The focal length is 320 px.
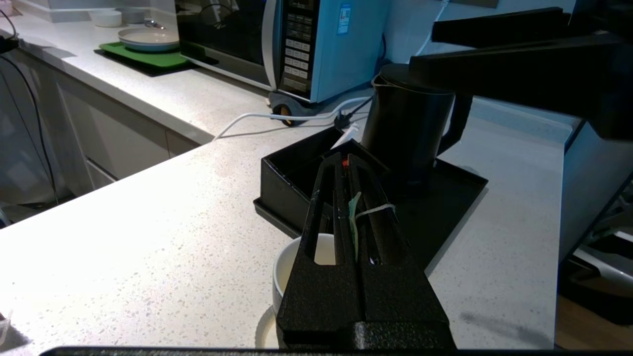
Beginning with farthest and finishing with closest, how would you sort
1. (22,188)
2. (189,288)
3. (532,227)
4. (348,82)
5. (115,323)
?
(22,188) > (348,82) > (532,227) > (189,288) > (115,323)

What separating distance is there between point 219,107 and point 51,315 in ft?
1.785

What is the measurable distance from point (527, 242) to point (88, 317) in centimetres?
58.0

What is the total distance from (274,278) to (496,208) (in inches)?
17.60

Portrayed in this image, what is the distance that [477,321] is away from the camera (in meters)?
0.368

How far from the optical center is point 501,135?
2.687ft

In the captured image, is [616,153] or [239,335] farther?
[616,153]

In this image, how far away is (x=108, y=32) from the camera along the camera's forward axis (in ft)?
3.958

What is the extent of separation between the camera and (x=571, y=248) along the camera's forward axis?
0.903 m

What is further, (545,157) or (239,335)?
(545,157)

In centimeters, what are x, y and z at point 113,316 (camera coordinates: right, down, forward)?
(-20.7, 13.9, 32.4)

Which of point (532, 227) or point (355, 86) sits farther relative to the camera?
point (355, 86)

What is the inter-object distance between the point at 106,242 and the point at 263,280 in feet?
0.673

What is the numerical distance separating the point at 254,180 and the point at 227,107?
1.017ft

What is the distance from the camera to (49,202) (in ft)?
4.856

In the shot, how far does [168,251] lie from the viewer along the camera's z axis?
39.9 cm

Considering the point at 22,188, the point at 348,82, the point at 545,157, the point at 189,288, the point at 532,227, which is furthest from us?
the point at 22,188

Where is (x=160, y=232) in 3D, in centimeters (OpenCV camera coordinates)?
(-20.6, 6.9, 42.3)

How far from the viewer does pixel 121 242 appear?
0.400m

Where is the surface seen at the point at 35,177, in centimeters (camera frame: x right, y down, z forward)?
(-123.6, -1.0, 140.4)

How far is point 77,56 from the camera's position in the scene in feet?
3.169

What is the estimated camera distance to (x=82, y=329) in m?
0.310

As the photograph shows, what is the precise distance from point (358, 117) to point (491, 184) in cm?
33.9
